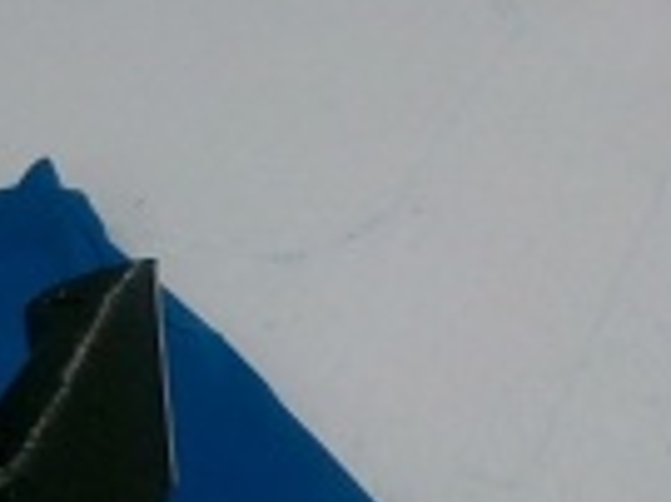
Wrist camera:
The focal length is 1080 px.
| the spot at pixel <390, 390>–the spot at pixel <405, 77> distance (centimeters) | 15 |
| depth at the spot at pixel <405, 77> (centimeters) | 38 |
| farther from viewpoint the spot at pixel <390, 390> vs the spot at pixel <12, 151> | spot at pixel <12, 151> |
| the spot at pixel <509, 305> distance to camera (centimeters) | 28 |
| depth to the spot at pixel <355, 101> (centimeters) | 37 |
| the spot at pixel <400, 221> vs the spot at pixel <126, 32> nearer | spot at pixel <400, 221> |
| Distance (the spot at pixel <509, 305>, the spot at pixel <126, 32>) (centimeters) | 22 |
